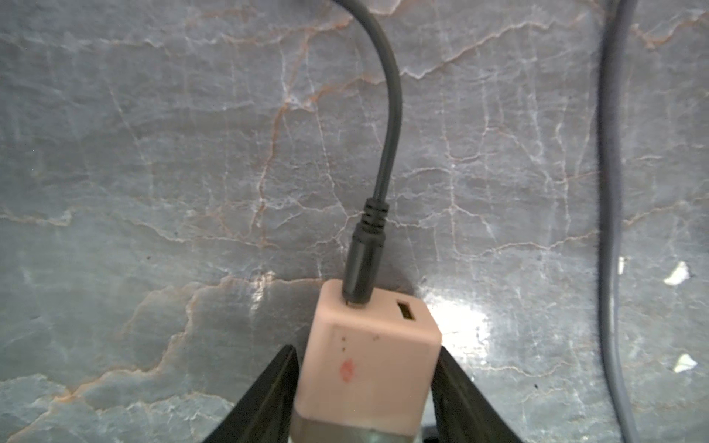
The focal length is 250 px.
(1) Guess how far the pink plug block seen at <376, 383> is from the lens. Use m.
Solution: Roughly 0.072 m.
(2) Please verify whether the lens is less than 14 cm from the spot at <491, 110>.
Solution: yes
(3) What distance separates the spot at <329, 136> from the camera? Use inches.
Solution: I'd say 3.4 in.
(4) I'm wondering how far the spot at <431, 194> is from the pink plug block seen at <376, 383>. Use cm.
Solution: 6.1 cm
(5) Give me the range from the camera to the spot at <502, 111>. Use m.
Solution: Somewhere near 0.090 m.
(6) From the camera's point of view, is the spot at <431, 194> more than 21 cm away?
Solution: no
